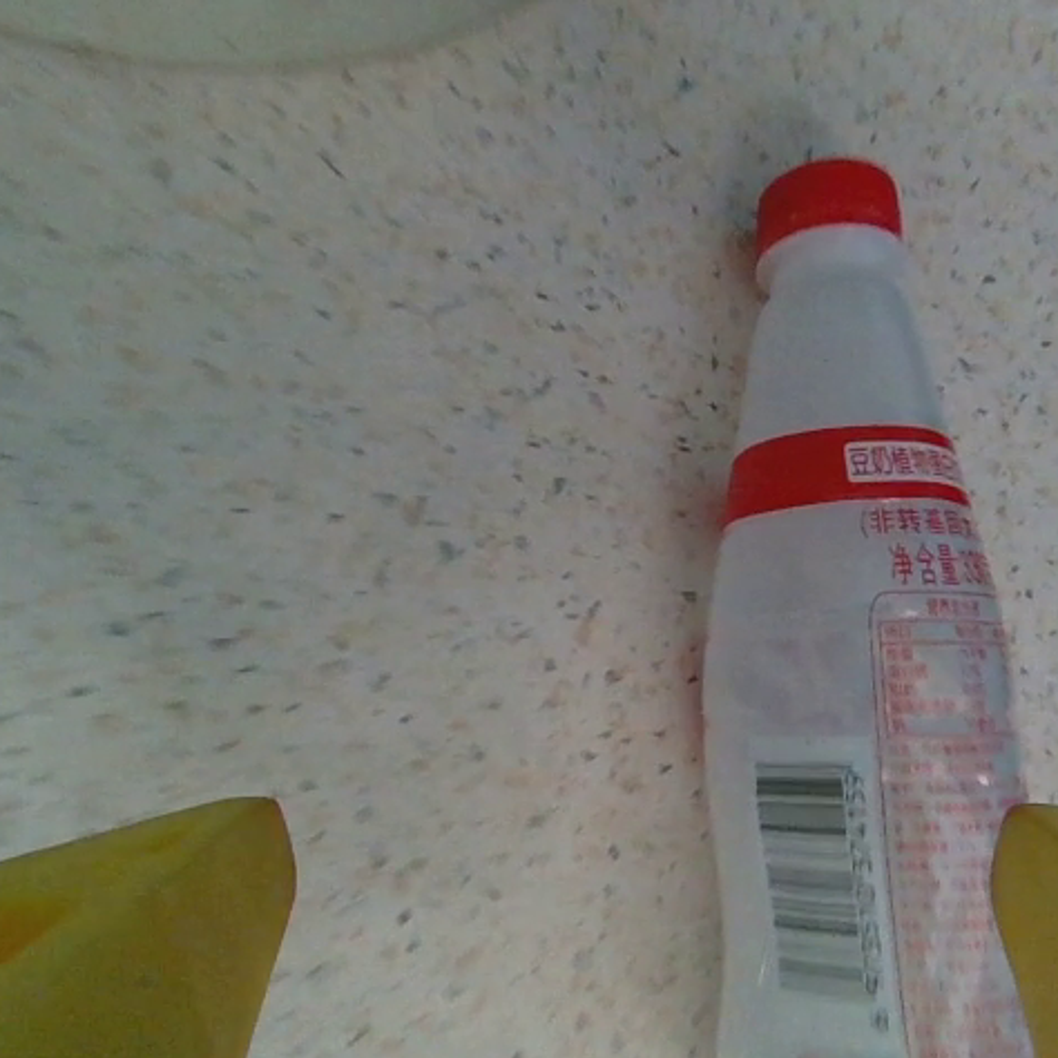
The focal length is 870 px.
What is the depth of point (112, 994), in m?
0.07
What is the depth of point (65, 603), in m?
0.14
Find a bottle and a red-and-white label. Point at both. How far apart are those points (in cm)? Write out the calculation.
Bottle: at (862, 753), depth ≈ 13.9 cm
Red-and-white label: at (797, 469), depth ≈ 15.5 cm
Gap across the image ≈ 4.7 cm
Depth gap = 15.5 - 13.9 = 1.6 cm
Distance = √(gap across the image² + depth gap²) = √(4.7² + 1.6²) = 5.0 cm
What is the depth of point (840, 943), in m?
0.13
